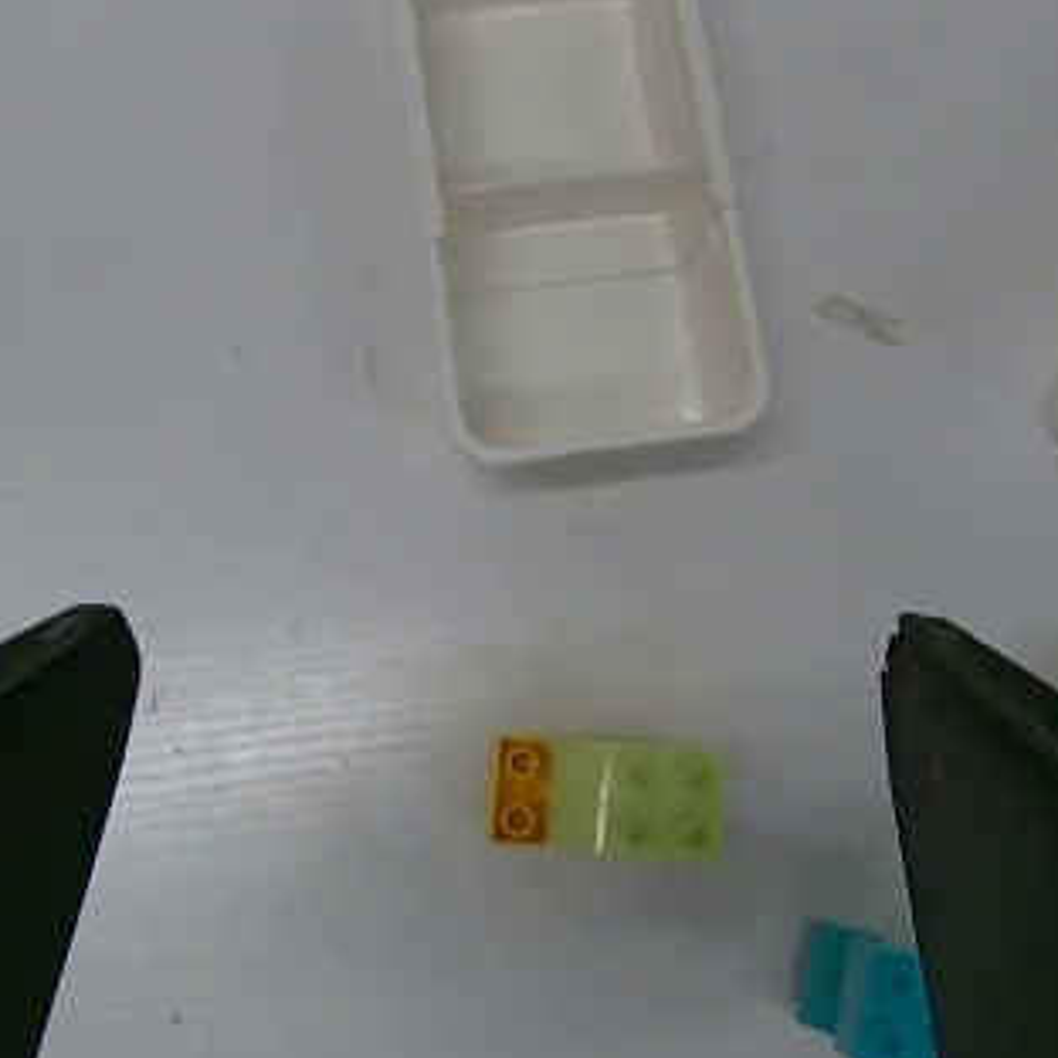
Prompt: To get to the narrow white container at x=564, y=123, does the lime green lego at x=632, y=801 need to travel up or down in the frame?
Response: up

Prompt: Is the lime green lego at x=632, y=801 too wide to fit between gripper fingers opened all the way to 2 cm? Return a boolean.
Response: True

